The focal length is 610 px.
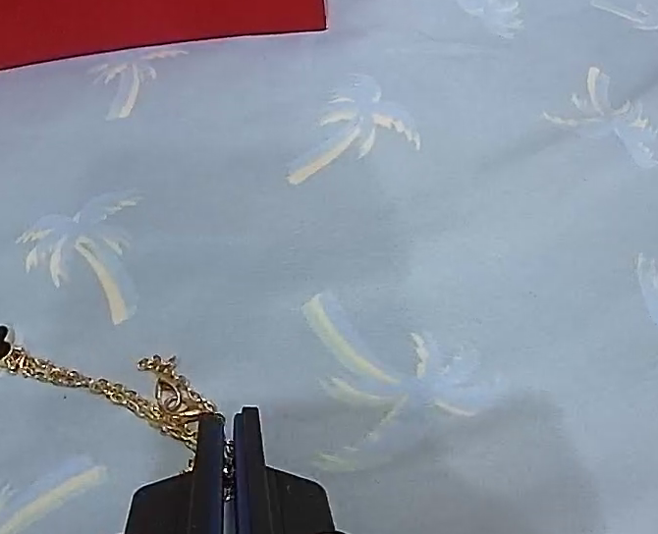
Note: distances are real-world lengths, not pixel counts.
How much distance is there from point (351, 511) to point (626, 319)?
0.274 ft

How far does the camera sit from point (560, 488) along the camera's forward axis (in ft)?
0.380

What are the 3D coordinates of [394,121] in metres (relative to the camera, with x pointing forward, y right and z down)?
(0.194, 0.022, -0.047)

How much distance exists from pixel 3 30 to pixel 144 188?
0.123 meters

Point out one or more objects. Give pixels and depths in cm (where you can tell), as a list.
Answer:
- single gold chain (107,385)
- blue sheet (520,211): 16.6 cm

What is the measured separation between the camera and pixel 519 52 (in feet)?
0.718

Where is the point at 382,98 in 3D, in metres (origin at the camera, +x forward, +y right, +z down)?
(0.203, 0.019, -0.057)

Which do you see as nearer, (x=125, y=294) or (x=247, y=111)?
(x=125, y=294)

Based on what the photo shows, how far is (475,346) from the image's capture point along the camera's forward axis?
0.140 meters

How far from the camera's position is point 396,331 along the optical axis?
0.144 metres

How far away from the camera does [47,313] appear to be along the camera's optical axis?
152 mm

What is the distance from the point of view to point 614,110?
0.193 meters

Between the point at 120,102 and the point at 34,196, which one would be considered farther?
the point at 120,102

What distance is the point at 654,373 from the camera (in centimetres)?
13.1

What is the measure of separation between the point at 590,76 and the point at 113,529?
215 millimetres

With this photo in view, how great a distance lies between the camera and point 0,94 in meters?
0.228

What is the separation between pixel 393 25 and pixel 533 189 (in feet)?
0.335

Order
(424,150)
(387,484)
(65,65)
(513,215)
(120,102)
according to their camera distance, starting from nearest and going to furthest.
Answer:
1. (387,484)
2. (513,215)
3. (424,150)
4. (120,102)
5. (65,65)
